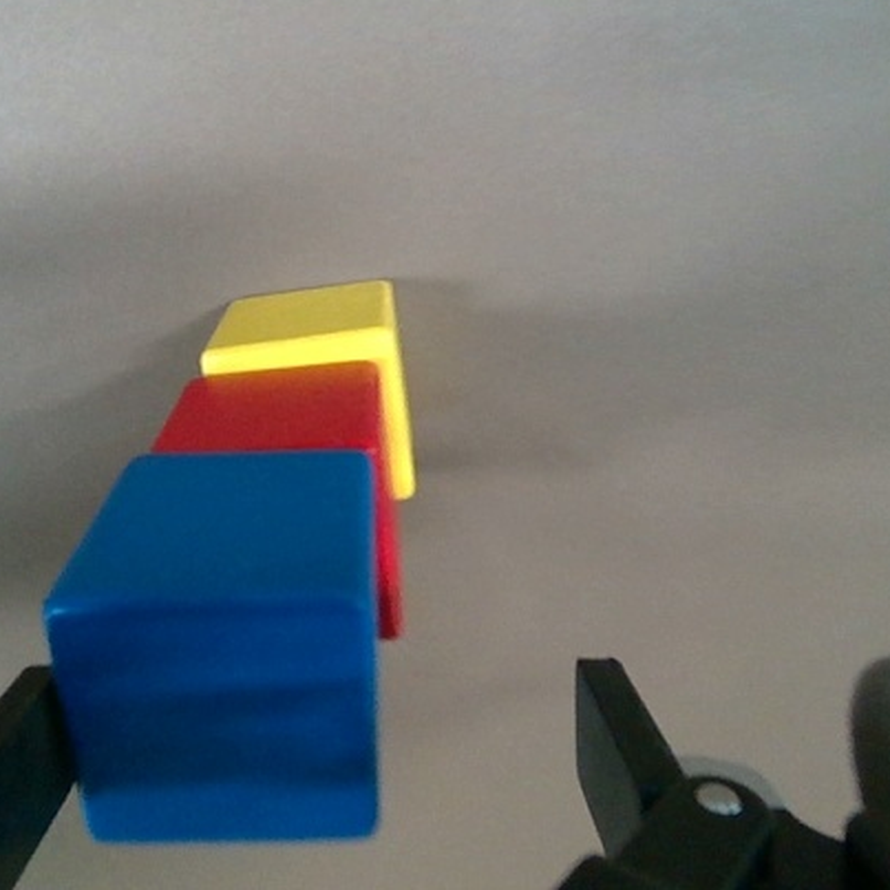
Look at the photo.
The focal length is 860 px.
Set the gripper width for the blue block at pixel (210, 608): how wide is it in cm? Digits only. -> 5.1
What's the camera depth reading for the red block at pixel (323, 405) in cm? Digits only. -> 19.3
What's farther from the viewpoint: the blue block at pixel (210, 608) or the yellow block at pixel (327, 325)? -> yellow block
